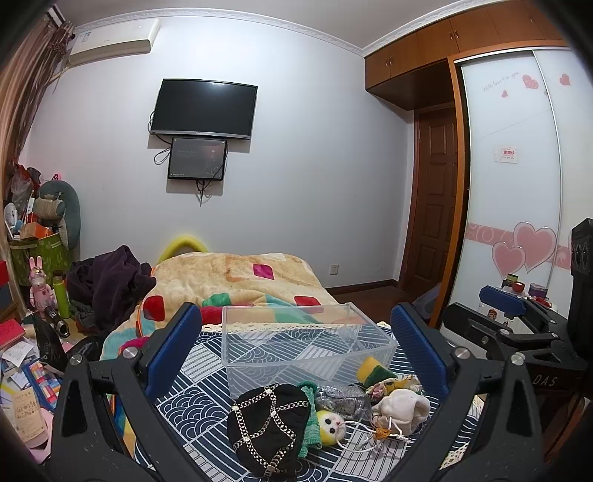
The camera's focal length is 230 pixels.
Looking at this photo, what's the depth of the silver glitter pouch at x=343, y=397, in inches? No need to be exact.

9 inches

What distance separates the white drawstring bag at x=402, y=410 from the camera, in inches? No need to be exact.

7 inches

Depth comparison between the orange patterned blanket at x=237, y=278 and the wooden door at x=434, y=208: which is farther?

the wooden door

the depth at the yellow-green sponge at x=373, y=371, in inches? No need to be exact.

10 inches

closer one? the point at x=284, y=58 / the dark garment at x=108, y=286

the dark garment at x=108, y=286

